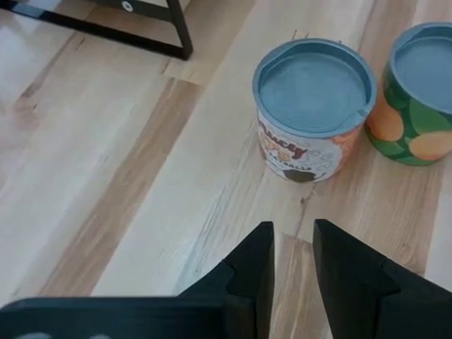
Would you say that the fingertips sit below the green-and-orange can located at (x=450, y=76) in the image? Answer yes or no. Yes.
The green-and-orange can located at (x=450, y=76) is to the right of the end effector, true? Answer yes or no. yes
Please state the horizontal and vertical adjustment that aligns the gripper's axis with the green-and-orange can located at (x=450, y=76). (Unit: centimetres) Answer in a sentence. The sideways and vertical offset from the gripper's axis to the green-and-orange can located at (x=450, y=76) is 9.3 centimetres right and 5.0 centimetres up.
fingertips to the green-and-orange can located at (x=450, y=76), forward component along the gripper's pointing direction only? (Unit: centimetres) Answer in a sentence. In the gripper's forward direction, the gap from the tips to the green-and-orange can located at (x=450, y=76) measures 8.7 centimetres.
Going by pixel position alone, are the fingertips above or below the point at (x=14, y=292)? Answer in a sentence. The fingertips appear above the point at (x=14, y=292) in the image.
